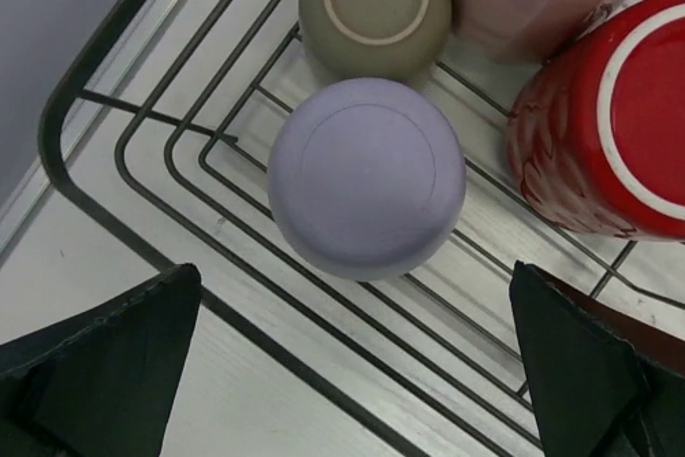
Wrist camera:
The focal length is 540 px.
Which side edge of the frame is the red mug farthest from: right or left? left
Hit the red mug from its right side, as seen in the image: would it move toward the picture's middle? yes
